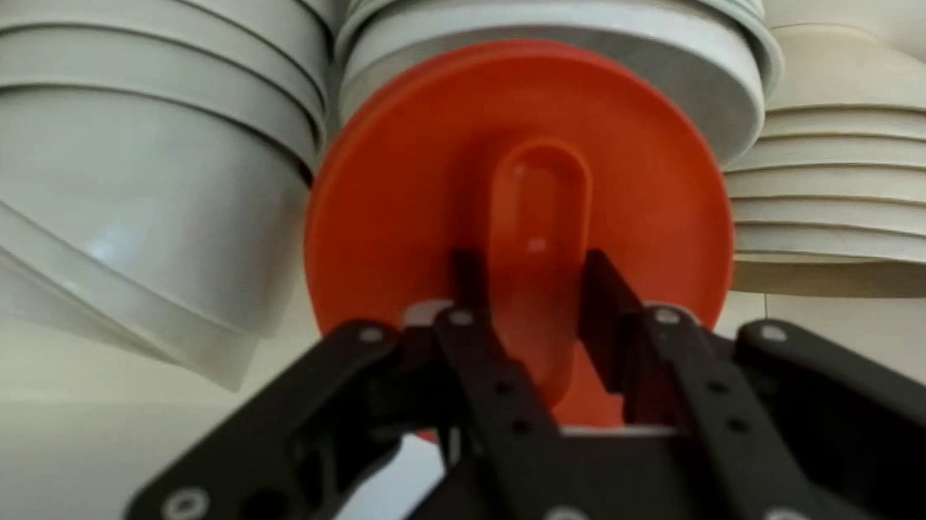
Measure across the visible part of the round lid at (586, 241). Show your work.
Actual size ≈ 12.1 cm
Edges: (334, 144), (724, 295)
Apparent size = √((724 − 334)² + (295 − 144)²) = 418 px
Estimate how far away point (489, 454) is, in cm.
8.1
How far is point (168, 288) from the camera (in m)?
0.19
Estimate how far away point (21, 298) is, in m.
0.18
